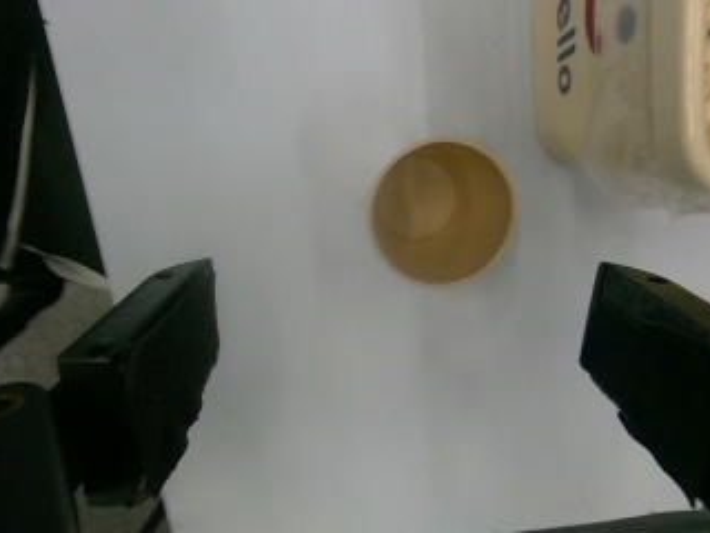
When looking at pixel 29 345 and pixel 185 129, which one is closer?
pixel 185 129

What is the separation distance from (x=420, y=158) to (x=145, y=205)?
0.583ft

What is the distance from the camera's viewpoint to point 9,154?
321 mm

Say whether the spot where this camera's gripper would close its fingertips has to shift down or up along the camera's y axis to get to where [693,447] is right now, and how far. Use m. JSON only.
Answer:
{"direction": "down", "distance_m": 0.020}

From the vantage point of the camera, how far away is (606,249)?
1.077 ft

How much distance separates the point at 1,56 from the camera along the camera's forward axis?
0.934 ft

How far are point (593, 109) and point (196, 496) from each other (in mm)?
363

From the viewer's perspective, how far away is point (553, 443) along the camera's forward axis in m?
0.362

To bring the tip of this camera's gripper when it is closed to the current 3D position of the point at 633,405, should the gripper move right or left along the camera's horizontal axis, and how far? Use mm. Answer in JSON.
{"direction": "right", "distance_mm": 41}

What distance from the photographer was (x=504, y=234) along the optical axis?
0.792ft

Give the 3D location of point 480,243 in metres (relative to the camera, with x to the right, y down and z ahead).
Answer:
(0.068, -0.013, 0.263)

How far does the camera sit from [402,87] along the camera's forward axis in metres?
0.298

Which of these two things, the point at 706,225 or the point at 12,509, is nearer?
the point at 12,509

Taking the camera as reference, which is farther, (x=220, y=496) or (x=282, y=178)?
(x=220, y=496)

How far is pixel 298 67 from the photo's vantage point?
0.292m

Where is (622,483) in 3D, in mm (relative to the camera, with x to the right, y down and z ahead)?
(208, 168, 374)

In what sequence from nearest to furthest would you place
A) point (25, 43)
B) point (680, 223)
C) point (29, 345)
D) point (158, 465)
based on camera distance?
1. point (158, 465)
2. point (25, 43)
3. point (680, 223)
4. point (29, 345)

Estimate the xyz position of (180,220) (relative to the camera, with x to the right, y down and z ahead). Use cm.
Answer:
(-11.2, -2.9, 31.1)

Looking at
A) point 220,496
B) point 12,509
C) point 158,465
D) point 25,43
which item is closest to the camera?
point 12,509

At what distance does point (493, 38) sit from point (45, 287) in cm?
50.9

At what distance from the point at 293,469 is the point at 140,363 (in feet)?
1.069

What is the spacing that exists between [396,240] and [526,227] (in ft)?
0.299

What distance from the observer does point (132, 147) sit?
29.8 cm

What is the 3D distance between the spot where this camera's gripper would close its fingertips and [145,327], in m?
0.060

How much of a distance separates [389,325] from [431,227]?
0.241 ft

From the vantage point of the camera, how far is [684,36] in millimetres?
160

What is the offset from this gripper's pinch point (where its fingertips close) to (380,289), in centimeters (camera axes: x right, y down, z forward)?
(0.9, 0.9, 21.6)
